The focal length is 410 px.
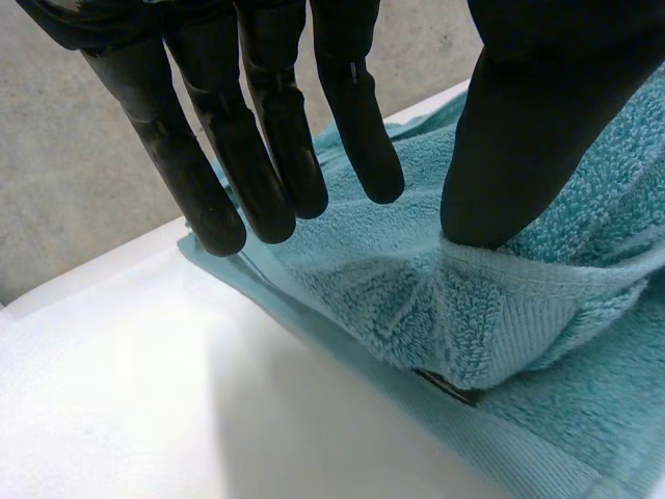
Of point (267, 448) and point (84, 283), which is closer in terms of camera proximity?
point (267, 448)

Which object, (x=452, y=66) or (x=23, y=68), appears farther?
(x=452, y=66)

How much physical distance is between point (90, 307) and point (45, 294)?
0.196m

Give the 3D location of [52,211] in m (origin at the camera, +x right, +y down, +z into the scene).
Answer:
(-0.389, -0.057, 0.560)

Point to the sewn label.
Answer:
[447,386]

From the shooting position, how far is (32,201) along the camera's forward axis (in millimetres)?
549

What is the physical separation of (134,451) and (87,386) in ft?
0.286

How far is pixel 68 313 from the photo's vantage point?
386 millimetres

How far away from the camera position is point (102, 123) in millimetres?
547

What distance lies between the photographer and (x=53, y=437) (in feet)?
0.703

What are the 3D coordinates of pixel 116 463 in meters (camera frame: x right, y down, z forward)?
(-0.096, 0.094, 0.180)

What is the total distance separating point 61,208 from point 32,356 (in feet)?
1.019

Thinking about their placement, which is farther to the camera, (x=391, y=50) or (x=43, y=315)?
(x=391, y=50)

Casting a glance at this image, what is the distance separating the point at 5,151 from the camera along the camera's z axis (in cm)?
52.3

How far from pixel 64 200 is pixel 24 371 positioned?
1.094ft

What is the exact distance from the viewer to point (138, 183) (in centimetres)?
58.4

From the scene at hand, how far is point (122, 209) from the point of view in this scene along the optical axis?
0.587m

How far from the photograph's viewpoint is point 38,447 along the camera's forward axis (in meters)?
0.211
